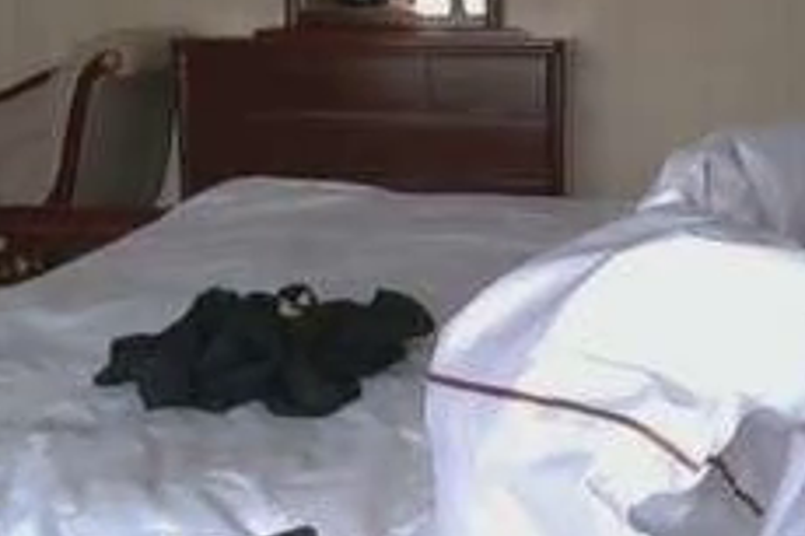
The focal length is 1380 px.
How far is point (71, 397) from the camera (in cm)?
119.3
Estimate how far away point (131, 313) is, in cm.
150.4
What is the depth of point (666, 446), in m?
0.69
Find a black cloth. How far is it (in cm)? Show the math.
Location: (292, 352)
Edge pixels: (112, 340), (402, 356)
Size in pixels = sqrt((402 - 112)^2 + (356 - 340)^2) = 290 px
True size ≈ 27.1 cm
Depth = focal length * true size / size in pixels = 1380 * 27.1 / 290 = 129.0 cm
